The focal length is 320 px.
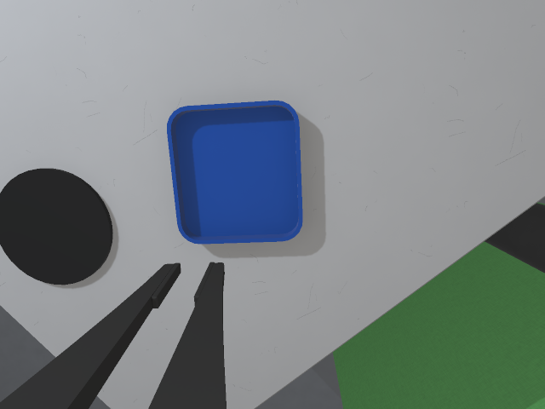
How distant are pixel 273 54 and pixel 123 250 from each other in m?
0.191

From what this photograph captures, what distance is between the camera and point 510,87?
22.4 cm

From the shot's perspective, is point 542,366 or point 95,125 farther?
point 542,366

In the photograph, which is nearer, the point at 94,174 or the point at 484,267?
the point at 94,174

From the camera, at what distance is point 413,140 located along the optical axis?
0.234 metres

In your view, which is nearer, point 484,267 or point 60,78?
point 60,78

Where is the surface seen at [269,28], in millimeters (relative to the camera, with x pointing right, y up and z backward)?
(-2, 122, -226)

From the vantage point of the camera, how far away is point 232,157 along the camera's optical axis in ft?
0.793

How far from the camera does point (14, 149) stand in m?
0.254

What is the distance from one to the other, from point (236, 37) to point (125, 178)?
0.134 metres

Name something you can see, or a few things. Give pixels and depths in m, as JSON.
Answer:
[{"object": "coaster", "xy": [54, 226], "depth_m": 0.260}, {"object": "tray", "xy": [236, 172], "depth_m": 0.244}]

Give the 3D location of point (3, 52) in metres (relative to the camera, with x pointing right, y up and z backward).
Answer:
(-0.199, 0.113, -0.240)

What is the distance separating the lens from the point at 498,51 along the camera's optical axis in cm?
22.0

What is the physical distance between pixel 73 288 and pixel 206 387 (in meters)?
0.255

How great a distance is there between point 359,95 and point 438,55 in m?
0.058

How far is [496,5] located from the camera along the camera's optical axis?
21.5cm

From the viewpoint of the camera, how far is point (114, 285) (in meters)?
0.272

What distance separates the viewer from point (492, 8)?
0.706ft
